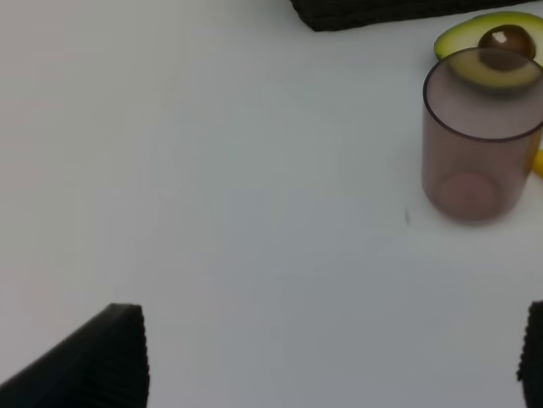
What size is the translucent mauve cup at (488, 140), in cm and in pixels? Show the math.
Real size: about 10.4 cm
Endpoints: (486, 222), (491, 48)
Size in the image = sqrt((491 - 486)^2 + (222 - 48)^2) = 174 px
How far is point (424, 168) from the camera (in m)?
0.365
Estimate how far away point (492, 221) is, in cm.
37.1
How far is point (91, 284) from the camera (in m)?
0.362
